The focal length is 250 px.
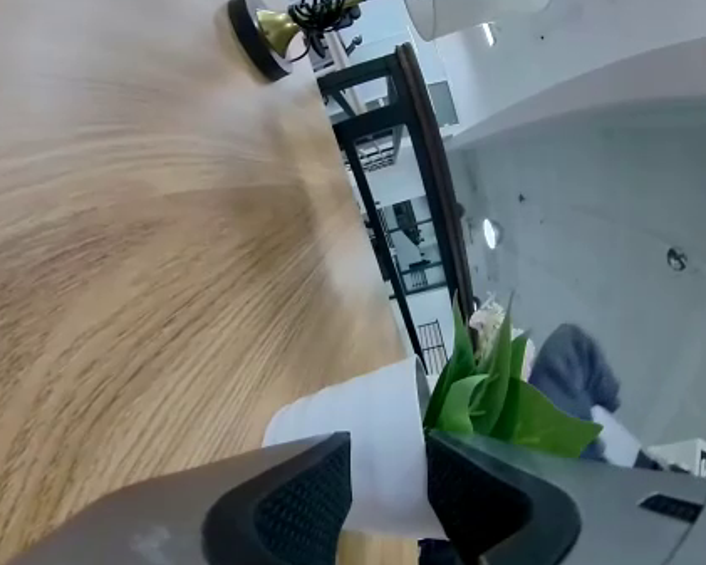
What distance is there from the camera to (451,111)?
13.318 feet

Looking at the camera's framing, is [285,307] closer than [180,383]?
No

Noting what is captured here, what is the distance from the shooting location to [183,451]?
0.289 ft

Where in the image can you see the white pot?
(359, 436)

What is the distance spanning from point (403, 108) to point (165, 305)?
2.317ft

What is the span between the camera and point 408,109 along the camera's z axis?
23.30 inches

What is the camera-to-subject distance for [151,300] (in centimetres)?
10.3

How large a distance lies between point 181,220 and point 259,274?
70mm

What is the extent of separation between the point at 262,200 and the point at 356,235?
0.34 metres

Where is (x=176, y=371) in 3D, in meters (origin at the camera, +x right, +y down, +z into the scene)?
(-0.083, 0.039, 0.103)

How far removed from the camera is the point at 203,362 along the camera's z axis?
4.67 inches

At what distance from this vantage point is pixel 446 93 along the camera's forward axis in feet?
12.85

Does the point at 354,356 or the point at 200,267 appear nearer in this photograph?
the point at 200,267

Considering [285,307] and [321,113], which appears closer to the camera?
[285,307]

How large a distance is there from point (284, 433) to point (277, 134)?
0.31 meters

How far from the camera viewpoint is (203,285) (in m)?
0.14

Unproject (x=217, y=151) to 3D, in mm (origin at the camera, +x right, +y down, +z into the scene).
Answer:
(-103, -99, 174)

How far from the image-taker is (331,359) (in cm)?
26.5
